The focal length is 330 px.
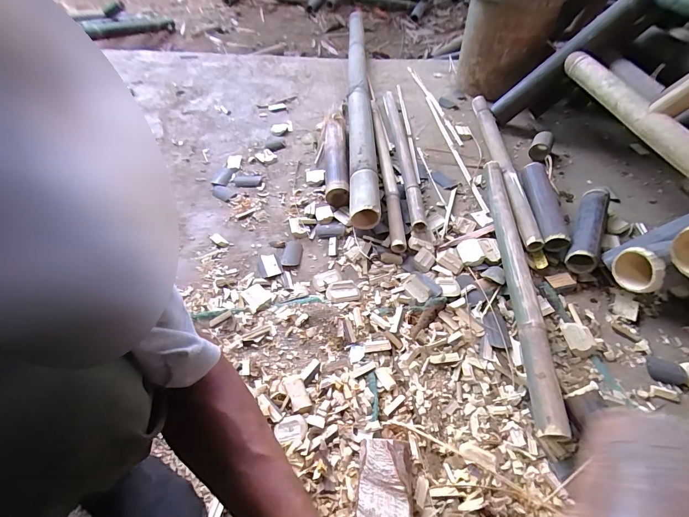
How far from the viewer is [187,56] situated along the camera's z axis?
136.0 cm

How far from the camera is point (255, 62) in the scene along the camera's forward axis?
1.212 meters

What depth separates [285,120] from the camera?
1059 mm

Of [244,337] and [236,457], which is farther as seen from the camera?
[244,337]

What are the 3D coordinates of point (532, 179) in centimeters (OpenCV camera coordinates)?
(47.2, -19.8, 82.3)

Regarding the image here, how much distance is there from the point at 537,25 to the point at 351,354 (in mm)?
1085

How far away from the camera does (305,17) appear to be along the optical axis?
1.998m

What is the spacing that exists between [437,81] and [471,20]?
225 mm

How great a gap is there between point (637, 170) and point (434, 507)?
1022 mm

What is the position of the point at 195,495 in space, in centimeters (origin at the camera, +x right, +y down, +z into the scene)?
(-20.3, 32.3, 44.7)

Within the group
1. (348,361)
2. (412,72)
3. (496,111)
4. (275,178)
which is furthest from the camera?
(412,72)

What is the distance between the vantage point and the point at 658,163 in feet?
3.037

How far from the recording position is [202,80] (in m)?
1.234

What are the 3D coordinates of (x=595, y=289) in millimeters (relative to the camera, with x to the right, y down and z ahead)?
(508, 62, 667)

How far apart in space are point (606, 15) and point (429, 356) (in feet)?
3.230

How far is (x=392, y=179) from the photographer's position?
2.694ft

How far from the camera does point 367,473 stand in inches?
17.15

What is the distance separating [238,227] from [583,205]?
806 mm

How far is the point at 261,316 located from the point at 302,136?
1.998 feet

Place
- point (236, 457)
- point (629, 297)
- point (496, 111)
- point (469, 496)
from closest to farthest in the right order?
point (236, 457) < point (469, 496) < point (629, 297) < point (496, 111)

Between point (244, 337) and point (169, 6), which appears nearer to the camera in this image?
point (244, 337)

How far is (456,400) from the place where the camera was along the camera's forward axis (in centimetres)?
53.8
